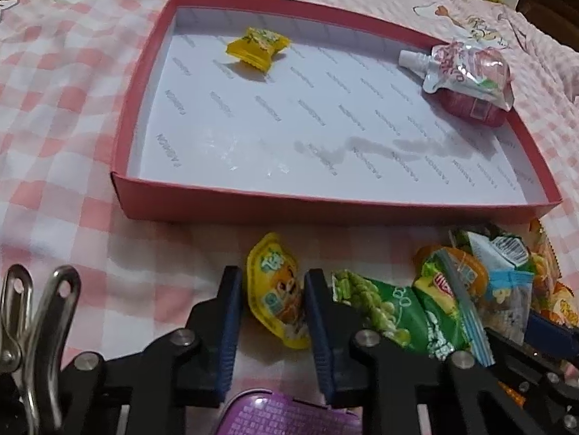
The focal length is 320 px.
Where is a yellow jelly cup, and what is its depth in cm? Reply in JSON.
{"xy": [278, 290], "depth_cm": 11.0}
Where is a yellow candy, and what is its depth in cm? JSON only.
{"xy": [259, 47], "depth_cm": 18.6}
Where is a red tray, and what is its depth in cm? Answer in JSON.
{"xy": [309, 202], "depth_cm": 11.8}
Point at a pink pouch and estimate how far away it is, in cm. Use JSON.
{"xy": [470, 79], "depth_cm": 19.7}
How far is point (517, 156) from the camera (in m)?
0.20
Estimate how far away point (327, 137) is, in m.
0.18
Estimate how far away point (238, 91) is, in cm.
18.4
